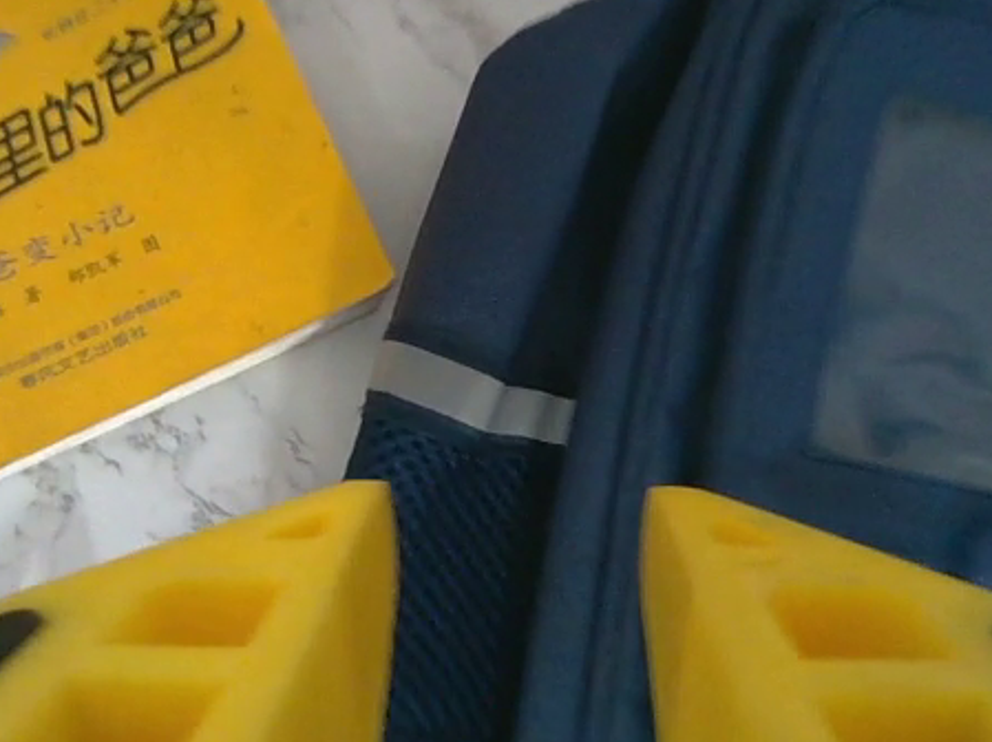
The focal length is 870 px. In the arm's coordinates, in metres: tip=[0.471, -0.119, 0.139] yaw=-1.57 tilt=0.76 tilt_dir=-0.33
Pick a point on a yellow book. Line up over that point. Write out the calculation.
Yellow book: at (29, 135)
Going straight down, the gripper lands at: (409, 488)
Offset right in the image ≈ -0.082 m
Offset up in the image ≈ 0.074 m
Image right, in the arm's axes = (cos(yaw), sin(yaw)) = (cos(-1.57), sin(-1.57)) = (0.001, -1.000)
Image up, in the arm's axes = (-sin(yaw), cos(yaw)) = (1.000, 0.001)
Move = offset right × image right + offset up × image up = -0.082 × (0.001, -1.000) + 0.074 × (1.000, 0.001) = (0.074, 0.082) m
New position = tip + move = (0.471, -0.119) + (0.074, 0.082) = (0.545, -0.037) m
Length of the move = √(0.074² + 0.082²) = 0.110 m
Already lined up (within 0.02 m)? 0.110 ≥ 0.02, so no
